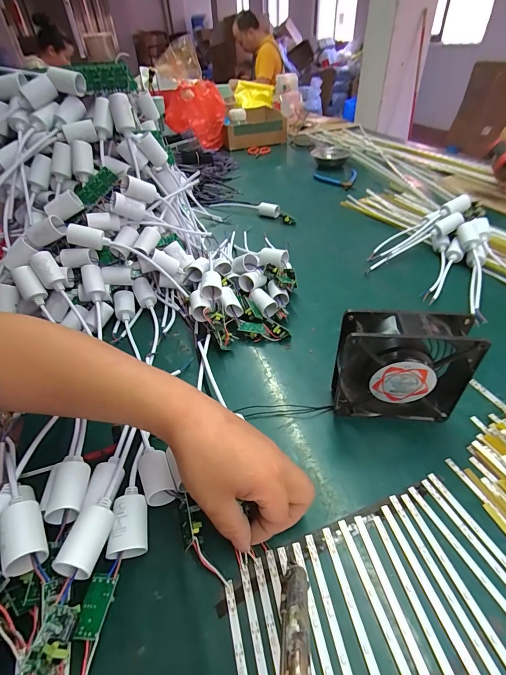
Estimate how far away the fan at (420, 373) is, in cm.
33.7
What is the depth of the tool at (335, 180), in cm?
94.5
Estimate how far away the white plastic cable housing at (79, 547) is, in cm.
25.2
